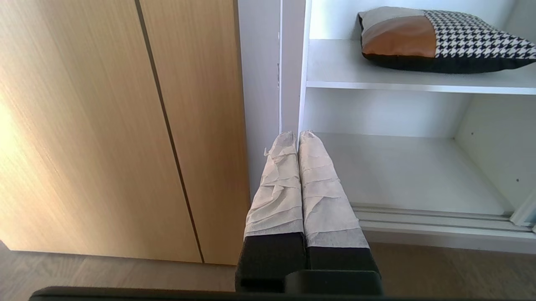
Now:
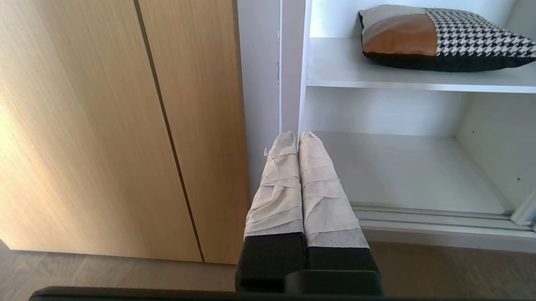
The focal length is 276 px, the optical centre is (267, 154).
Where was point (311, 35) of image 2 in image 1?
[311, 36]
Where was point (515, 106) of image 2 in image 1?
[514, 107]
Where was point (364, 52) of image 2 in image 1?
[364, 53]
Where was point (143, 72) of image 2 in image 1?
[144, 73]
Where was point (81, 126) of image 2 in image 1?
[81, 127]
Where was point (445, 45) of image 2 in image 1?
[444, 47]
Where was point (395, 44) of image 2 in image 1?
[395, 46]
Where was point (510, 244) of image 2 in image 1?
[509, 245]
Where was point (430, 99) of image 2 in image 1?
[429, 100]
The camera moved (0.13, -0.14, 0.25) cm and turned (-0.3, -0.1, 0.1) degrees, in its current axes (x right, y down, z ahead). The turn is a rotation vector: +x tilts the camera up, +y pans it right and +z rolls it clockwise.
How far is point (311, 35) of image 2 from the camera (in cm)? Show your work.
In image 1: (311, 36)
Lens distortion: small
Corrected for the turn = (311, 36) rotated by (0.3, 0.1, -0.1) degrees = (311, 34)
Disparity in y = 34 - 35 = -1 px, too small to triangulate
Depth by eye ≈ 113.1 cm
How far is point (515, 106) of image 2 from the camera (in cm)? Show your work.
In image 1: (514, 107)
Lens distortion: small
Corrected for the turn = (514, 107) rotated by (0.3, 0.1, -0.1) degrees = (515, 105)
Disparity in y = 105 - 106 = -1 px, too small to triangulate
Depth by eye ≈ 95.7 cm
